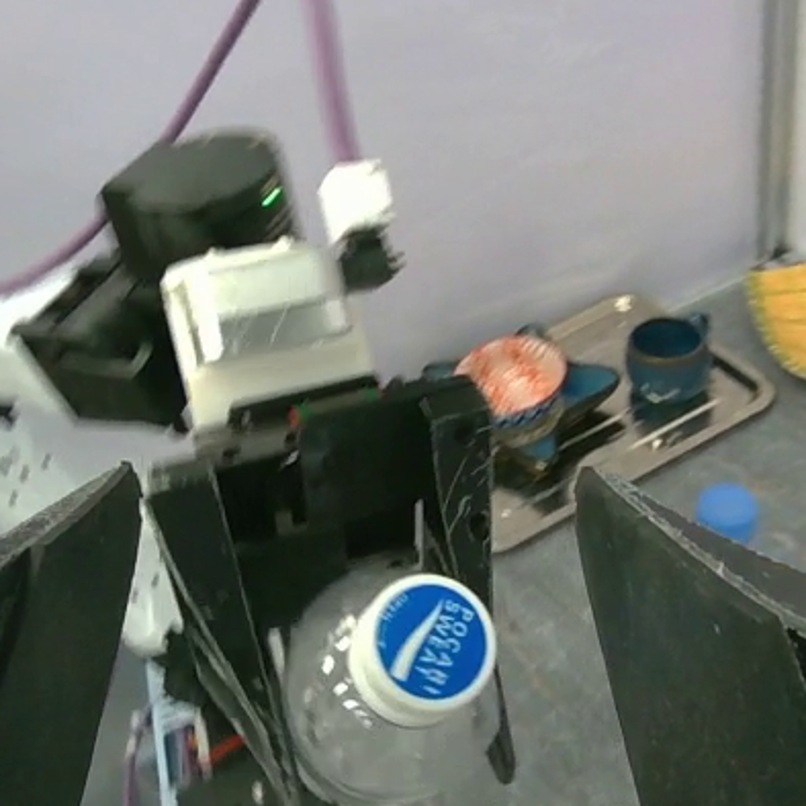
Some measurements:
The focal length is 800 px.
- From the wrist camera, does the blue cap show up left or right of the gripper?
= right
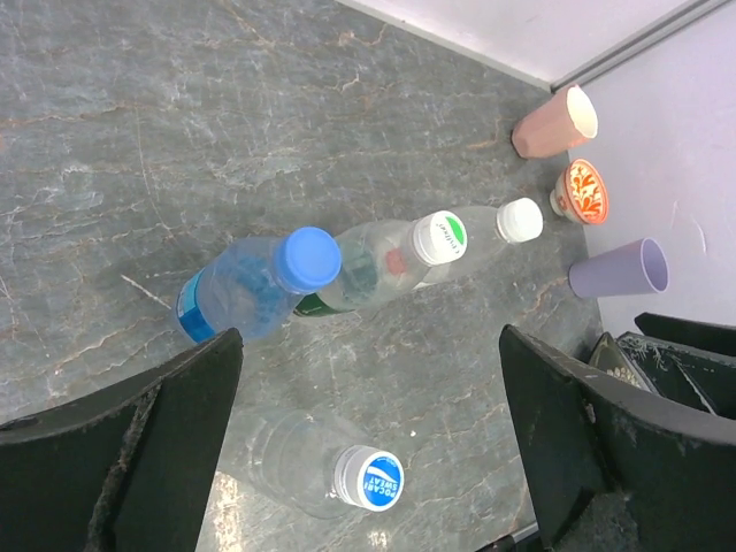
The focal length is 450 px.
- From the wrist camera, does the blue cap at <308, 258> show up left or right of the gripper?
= left
